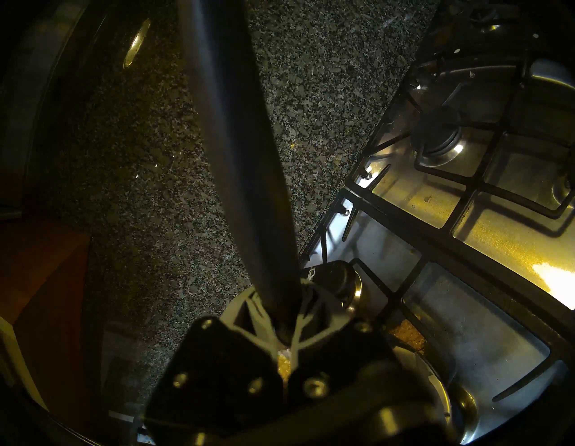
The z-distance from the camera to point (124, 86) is 33.3 cm.
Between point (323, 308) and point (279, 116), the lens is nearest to point (323, 308).
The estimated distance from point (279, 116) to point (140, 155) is 27.7 cm.
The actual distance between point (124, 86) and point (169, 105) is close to 8.9 cm.
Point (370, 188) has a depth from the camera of 36.4 cm.
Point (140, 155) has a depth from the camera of 38.6 cm.
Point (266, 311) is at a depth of 9.2 cm.
